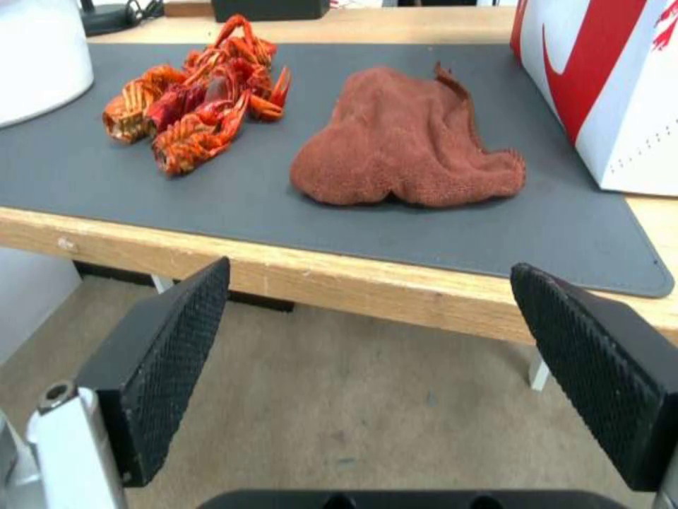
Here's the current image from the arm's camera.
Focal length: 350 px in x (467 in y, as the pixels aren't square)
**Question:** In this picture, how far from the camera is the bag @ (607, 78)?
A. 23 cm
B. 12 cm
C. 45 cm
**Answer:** A. 23 cm

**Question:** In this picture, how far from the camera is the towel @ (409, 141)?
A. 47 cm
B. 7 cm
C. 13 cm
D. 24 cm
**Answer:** D. 24 cm

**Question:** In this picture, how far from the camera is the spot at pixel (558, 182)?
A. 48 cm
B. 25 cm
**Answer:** B. 25 cm

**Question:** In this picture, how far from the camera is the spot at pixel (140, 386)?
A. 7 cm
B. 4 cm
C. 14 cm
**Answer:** A. 7 cm

